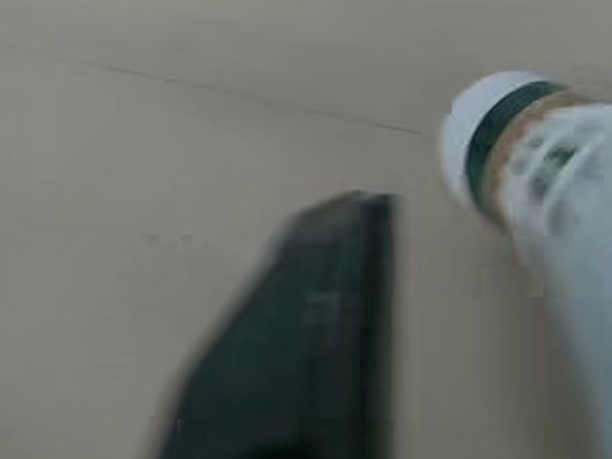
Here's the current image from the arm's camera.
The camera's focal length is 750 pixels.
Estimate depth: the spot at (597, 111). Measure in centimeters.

Looks like 10.7 centimeters.

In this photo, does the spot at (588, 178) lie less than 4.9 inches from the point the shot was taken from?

yes

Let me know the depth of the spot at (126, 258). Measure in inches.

Roughly 6.2 inches.

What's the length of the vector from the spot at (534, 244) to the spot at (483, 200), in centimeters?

Best guess: 1.6 centimeters.

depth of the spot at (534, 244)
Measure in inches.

I'd say 4.0 inches.

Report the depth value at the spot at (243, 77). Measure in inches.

The camera is 7.1 inches from the spot at (243, 77).

